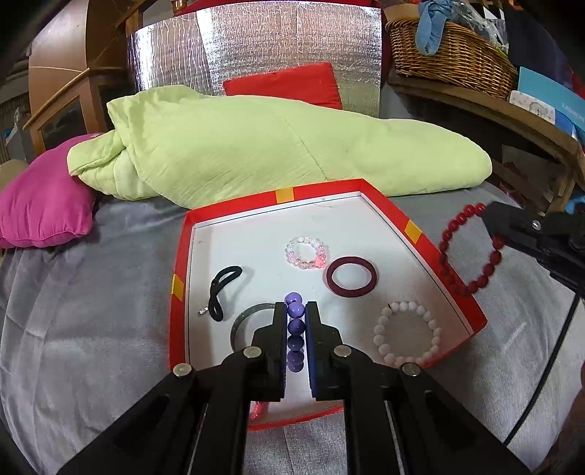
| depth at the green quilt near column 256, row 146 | 29 centimetres |
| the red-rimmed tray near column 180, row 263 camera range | 22 centimetres |
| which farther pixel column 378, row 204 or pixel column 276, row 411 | pixel column 378, row 204 |
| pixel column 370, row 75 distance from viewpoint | 66 centimetres |
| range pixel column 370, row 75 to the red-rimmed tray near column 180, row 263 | 94 centimetres |
